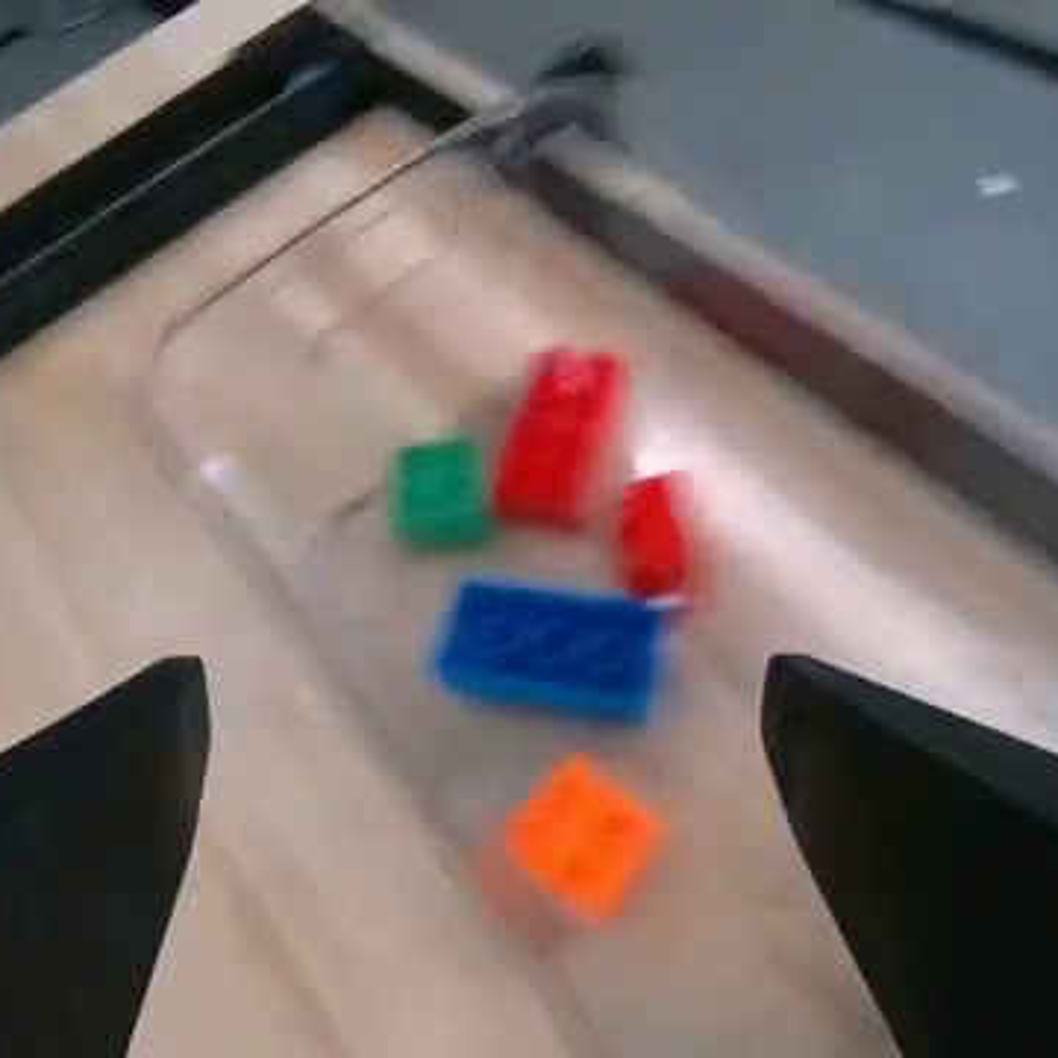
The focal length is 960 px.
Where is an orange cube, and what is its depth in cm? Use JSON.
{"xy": [580, 833], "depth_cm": 26.4}
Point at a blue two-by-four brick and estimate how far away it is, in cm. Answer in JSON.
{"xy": [548, 648], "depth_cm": 28.7}
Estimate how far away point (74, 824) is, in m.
0.073
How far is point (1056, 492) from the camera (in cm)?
28.8
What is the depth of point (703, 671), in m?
0.295
